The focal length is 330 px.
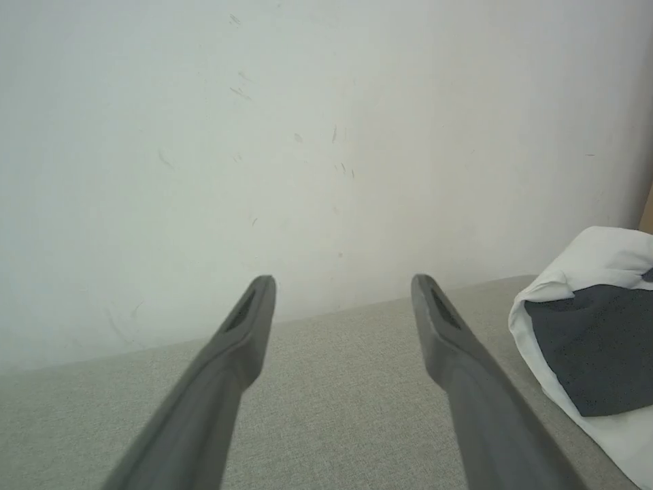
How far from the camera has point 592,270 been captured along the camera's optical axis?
285 millimetres

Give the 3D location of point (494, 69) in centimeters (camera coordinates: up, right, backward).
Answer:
(33.8, 32.1, -60.6)

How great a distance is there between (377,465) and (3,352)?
57.0cm

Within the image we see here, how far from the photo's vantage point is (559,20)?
61.5cm

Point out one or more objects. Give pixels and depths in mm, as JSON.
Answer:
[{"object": "garment", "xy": [637, 348], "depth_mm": 251}]

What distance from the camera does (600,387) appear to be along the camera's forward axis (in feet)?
0.858

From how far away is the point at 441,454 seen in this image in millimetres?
260

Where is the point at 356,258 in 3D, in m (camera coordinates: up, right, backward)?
(-0.027, 0.056, -0.645)

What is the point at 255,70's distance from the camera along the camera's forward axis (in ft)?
1.617

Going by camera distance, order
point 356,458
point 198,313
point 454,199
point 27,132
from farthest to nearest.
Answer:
point 454,199
point 198,313
point 27,132
point 356,458

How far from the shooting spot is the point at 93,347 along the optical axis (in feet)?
1.795

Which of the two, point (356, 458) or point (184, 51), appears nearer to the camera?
point (356, 458)

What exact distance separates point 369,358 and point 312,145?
346mm

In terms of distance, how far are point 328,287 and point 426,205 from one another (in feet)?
0.829

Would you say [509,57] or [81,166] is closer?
[81,166]

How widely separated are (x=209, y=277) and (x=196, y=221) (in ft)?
0.315

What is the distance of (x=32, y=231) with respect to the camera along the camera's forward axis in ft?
1.559

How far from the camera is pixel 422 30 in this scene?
0.543 metres
